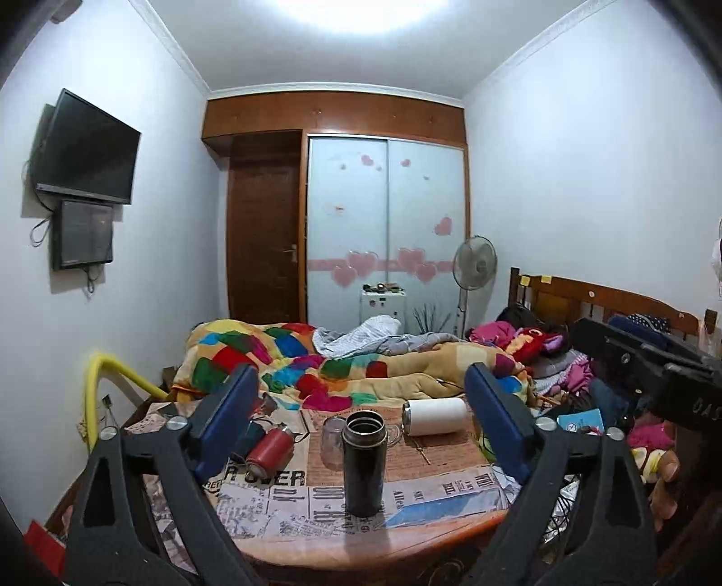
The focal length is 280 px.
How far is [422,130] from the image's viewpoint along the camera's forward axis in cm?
222.9

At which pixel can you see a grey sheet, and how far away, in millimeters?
(426, 343), 1085 millimeters

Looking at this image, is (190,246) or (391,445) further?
(190,246)

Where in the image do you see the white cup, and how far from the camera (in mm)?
(437,416), 529 mm

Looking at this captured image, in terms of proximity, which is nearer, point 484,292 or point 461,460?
point 461,460

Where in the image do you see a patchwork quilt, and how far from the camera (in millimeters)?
(316, 361), 1094 millimeters

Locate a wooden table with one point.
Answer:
[316, 548]

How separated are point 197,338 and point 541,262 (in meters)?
1.927

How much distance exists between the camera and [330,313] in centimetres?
242.3

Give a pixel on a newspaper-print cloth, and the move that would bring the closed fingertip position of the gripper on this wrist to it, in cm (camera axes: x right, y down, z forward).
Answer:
(289,492), offset (-13.0, 32.9, 26.0)

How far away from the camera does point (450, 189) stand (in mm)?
2372

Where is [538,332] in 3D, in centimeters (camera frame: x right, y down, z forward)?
(85.6, 20.4, 114.2)

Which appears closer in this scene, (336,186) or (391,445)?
(391,445)

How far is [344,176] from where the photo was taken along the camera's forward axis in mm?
2263

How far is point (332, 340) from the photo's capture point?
4.241 feet

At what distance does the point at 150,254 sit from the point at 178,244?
1.444ft

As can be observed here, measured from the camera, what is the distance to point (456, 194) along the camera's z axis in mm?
2387

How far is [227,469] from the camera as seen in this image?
42.1 cm

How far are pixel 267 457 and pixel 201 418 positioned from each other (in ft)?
1.466

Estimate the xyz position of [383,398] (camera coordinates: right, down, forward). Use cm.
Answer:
(7.2, 36.2, 87.7)

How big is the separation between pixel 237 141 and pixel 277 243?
46.29 inches

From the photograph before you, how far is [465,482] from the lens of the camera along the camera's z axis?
401mm
